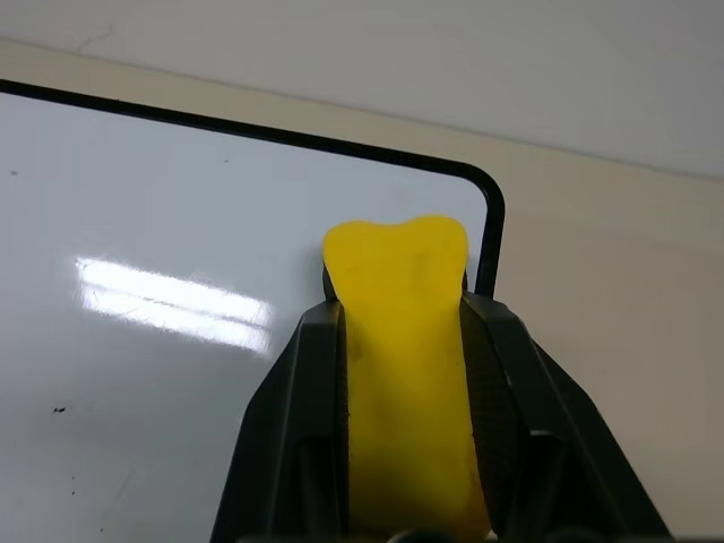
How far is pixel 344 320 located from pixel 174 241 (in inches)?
2.12

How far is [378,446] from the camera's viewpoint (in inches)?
3.47

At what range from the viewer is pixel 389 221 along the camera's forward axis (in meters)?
0.118

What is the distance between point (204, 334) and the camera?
0.110 meters

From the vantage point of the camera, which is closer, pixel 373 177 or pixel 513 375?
pixel 513 375

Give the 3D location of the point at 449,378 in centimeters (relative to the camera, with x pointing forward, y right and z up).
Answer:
(9.0, 1.9, -2.2)

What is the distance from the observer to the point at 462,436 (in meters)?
0.086

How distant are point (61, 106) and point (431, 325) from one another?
13.0 cm

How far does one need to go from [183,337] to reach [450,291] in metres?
0.065

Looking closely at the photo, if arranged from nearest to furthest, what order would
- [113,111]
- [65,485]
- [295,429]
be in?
1. [295,429]
2. [65,485]
3. [113,111]

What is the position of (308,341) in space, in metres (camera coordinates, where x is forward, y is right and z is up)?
(0.079, -0.008, -0.012)

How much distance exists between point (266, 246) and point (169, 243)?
2.6 centimetres

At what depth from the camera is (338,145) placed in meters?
0.133

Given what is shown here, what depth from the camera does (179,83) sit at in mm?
154

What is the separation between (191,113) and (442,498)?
12.4 centimetres

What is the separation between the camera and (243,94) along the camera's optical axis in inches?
6.03

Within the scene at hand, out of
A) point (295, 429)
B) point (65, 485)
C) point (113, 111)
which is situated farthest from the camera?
point (113, 111)

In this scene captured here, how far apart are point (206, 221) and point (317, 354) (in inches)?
2.48

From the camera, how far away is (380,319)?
0.096m

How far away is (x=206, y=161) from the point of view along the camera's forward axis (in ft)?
0.417

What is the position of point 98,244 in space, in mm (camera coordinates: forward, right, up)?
(117, -68, 7)

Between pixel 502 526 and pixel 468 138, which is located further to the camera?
pixel 468 138
